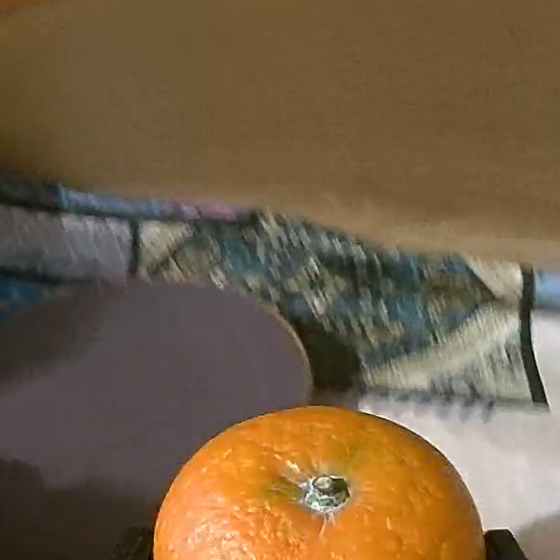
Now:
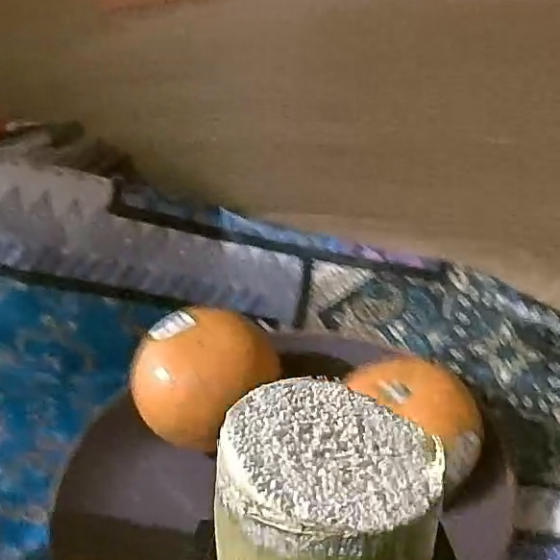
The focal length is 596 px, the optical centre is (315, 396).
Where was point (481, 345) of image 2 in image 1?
[294, 280]
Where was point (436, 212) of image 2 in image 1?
[244, 166]
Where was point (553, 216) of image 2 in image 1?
[348, 155]
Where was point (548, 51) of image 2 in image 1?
[329, 9]
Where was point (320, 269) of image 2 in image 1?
[146, 230]
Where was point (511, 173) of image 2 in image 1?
[306, 121]
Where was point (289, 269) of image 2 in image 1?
[119, 233]
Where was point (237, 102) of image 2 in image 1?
[69, 89]
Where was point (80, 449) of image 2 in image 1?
out of view
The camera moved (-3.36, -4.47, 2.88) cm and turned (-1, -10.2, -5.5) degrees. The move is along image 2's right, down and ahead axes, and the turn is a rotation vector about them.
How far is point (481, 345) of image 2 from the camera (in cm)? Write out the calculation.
Same point in image 1: (294, 280)
Lens distortion: small
Without the rotation = (294, 280) rotated by (1, 10.2, 5.5) degrees = (413, 271)
Disparity in y = 271 - 345 = -74 px
Pixels from centre = 271 - 396 = -125 px
Depth = (focal length * move down - pixels from centre * move ahead) / disparity = (596 * (-4.47) - (-125) * 2.88) / (-74) = (-2664.12 - (-360)) / (-74) = -2304.12 / (-74) = 31.1 cm
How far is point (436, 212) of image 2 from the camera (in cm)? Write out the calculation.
Same point in image 1: (244, 166)
Lens distortion: too large to triangulate
Depth by eye ~ 30.1 cm
